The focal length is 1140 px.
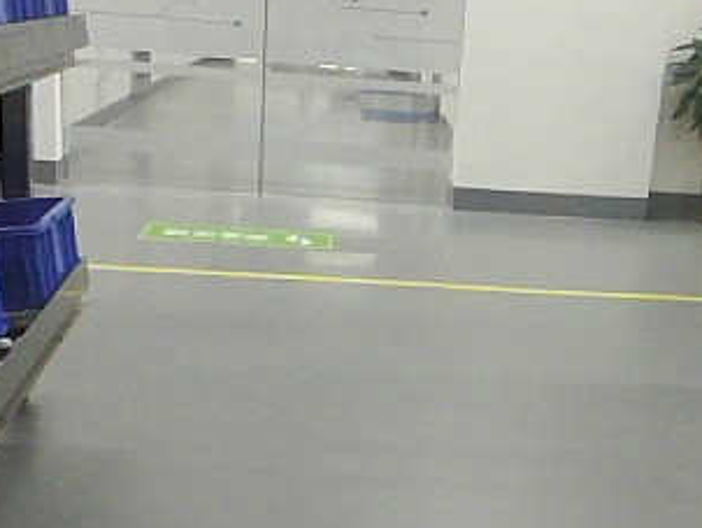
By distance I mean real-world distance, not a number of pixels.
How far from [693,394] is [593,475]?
2.241ft

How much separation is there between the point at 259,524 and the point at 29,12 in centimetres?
104.1

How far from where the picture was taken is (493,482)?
2.39 meters

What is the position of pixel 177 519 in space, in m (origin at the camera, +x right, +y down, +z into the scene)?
(-0.327, 0.485, 2.160)

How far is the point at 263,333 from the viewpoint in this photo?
3340mm

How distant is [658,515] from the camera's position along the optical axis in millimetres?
2277

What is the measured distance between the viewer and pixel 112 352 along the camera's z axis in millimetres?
3105

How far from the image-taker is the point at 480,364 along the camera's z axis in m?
3.17

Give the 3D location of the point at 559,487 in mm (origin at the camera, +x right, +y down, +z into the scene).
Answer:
(442, 474, 2382)

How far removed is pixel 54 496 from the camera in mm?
2238

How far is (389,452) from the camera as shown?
252.3 cm

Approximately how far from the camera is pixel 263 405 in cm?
276.2

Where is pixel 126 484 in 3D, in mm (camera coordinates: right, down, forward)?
(-449, 444, 2300)

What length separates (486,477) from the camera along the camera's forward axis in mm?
2406
